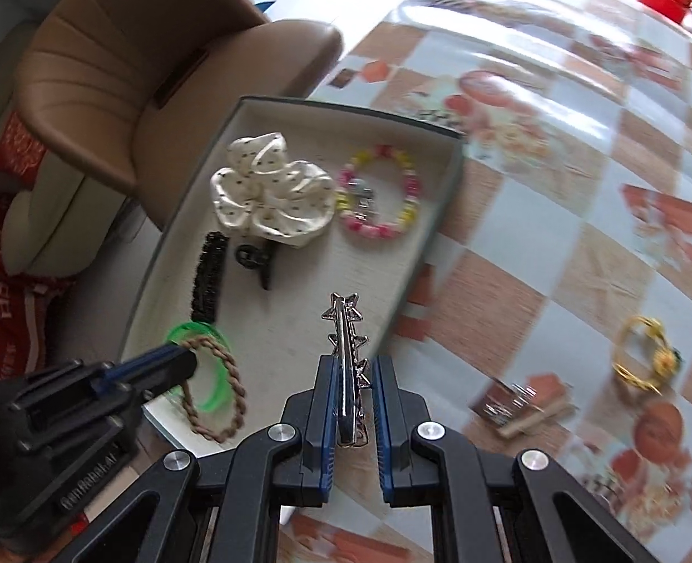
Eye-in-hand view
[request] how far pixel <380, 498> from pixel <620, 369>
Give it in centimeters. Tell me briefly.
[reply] About 17.8 centimetres apart.
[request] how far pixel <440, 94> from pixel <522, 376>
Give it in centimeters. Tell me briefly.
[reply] About 22.2 centimetres apart.
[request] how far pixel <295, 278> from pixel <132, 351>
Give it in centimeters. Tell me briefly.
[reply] About 17.4 centimetres apart.
